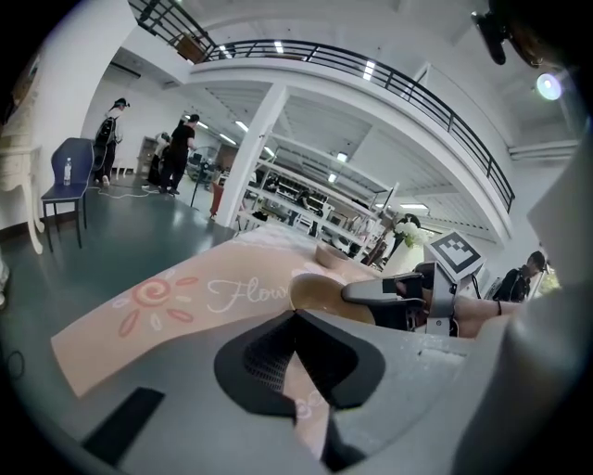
### Compute the norm of the vector from the spot at pixel (408, 132) to the spot at pixel (384, 187). Use feet. Leave out the unit.
2.9

### For this image, determine the depth of the spot at pixel (258, 260). Use feet. Leave out the unit.
1.0

### How far from the camera would you say the spot at pixel (280, 161) is, in feet? Leave out the unit.
18.8

### Which one is more distant from the lens: the spot at pixel (408, 132) or the spot at pixel (205, 123)?
spot at pixel (205, 123)

### What's the distance to the spot at pixel (417, 229) from the camera position, in feet? Leave out the unit.
1.4

### What is the distance between the spot at pixel (258, 260) and the spot at pixel (280, 161), measured point to point, in feet? Leave out the unit.
21.2

